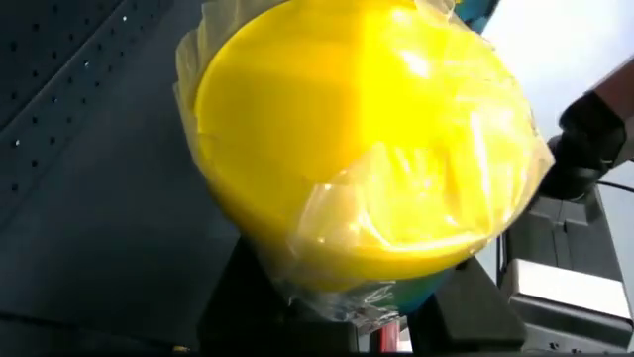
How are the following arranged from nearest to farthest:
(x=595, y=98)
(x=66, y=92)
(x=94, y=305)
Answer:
(x=94, y=305) < (x=66, y=92) < (x=595, y=98)

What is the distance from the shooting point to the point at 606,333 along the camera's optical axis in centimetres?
40.3

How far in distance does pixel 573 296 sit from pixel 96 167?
1.847 ft

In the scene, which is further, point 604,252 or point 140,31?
point 604,252

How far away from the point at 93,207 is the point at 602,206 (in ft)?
2.166

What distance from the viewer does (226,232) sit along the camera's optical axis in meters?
0.266

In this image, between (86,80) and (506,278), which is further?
(506,278)

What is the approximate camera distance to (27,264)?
23.6 centimetres

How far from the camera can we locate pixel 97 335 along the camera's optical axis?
21.8 centimetres

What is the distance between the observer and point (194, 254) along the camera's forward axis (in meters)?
0.254

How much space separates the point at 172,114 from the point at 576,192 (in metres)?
0.555

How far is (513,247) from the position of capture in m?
0.469

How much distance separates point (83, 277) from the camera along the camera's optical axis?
0.235 m

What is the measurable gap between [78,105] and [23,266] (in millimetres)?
150

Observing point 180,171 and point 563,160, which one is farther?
point 563,160

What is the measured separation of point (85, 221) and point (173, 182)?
7.1 centimetres

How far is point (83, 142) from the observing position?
29.8 centimetres

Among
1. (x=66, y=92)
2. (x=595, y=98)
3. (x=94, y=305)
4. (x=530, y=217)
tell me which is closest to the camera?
(x=94, y=305)

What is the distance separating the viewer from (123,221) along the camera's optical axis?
0.853ft

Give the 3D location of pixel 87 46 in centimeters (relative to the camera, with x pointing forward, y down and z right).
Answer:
(30.8, -13.3, -21.7)

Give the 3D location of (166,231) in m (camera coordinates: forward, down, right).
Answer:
(0.260, 0.036, -0.119)

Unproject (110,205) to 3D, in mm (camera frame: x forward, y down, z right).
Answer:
(266, 16, -168)

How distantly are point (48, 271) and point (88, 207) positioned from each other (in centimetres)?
5.3
